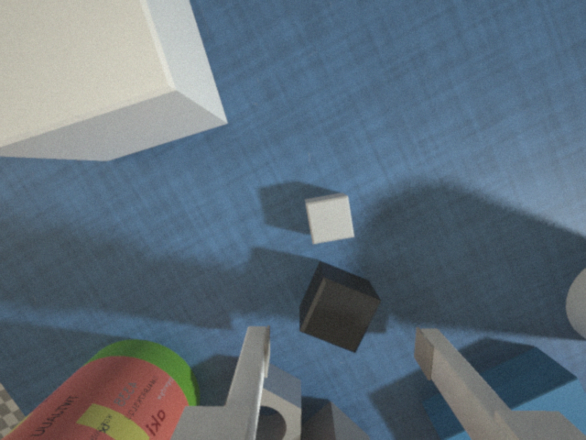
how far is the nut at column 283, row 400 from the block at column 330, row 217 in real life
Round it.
They're about 9cm apart.
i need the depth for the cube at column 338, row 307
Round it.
About 13cm from the camera.
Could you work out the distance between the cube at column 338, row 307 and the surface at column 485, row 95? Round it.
I get 12cm.
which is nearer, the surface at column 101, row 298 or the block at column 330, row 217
That would be the block at column 330, row 217.
